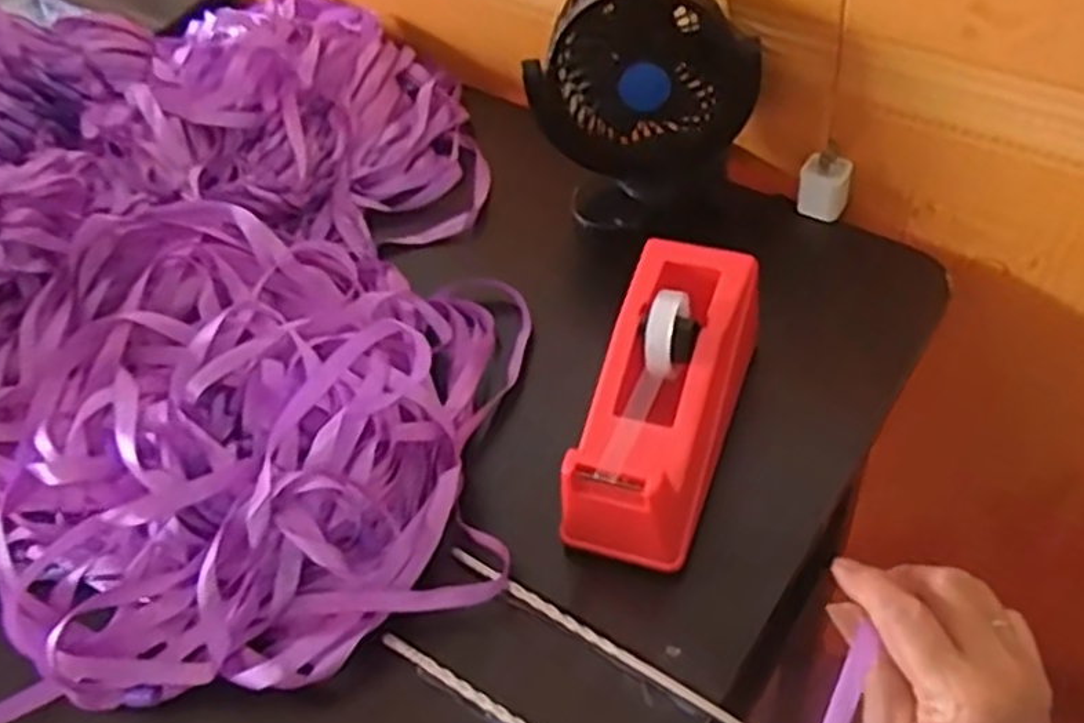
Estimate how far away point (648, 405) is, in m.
0.40
